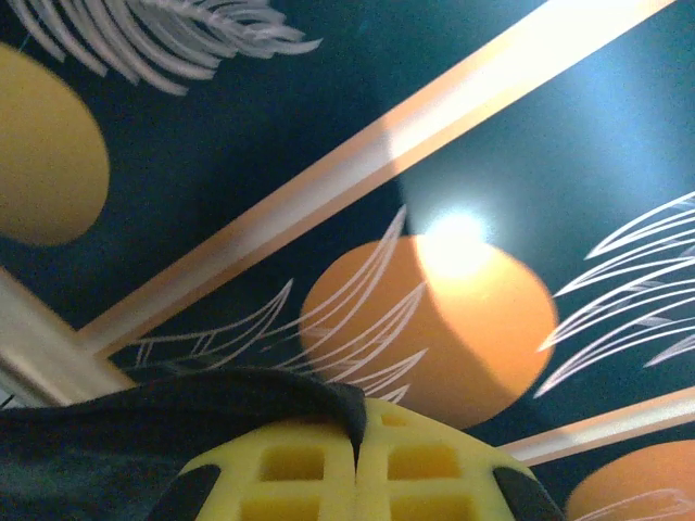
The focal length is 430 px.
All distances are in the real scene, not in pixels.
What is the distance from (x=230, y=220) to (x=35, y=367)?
314mm

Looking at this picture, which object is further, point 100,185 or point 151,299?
point 151,299

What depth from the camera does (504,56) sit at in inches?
10.75

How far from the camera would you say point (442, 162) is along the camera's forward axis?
0.312 m

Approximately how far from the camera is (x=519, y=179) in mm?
310

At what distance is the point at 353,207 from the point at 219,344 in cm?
20.4

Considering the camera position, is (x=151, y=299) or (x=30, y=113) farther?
(x=151, y=299)

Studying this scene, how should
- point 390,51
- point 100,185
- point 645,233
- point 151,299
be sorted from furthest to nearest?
point 151,299, point 100,185, point 645,233, point 390,51

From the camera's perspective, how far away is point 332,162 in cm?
32.3

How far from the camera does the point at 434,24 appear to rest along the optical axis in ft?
0.884

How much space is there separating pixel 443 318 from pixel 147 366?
319 mm

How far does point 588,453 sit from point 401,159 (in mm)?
364

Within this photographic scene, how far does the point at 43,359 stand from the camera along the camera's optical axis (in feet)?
1.541

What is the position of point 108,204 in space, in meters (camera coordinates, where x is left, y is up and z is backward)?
(0.205, 0.051, -0.368)

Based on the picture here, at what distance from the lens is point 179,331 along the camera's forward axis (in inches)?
16.92

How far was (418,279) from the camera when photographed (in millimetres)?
363

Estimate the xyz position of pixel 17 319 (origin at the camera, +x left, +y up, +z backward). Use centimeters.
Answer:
(34.4, -5.9, -44.6)
